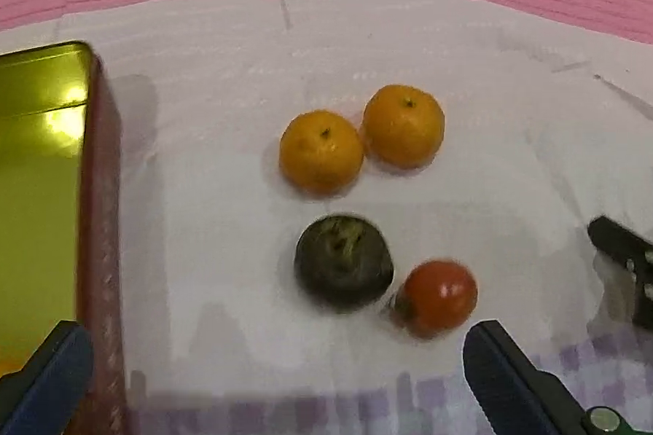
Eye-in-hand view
Q1. Going by the photo, to move the tomato at (433, 300) to where the orange at (320, 149) is, would you go right or left?
A1. Left.

Q2. Would a 2.4 centimetres gap between the fingers be too small for the orange at (320, 149)?
A2. Yep.

Q3. The dark round fruit at (345, 267) remains still. In the picture, must the orange at (320, 149) travel down or up to get to it?
A3. Down.

Q4. vertically in the picture, does the tomato at (433, 300) go down or up to reach the orange at (320, 149)?
A4. Up.

Q5. Quick one: the dark round fruit at (345, 267) wider than 7 centimetres?
A5. Nope.

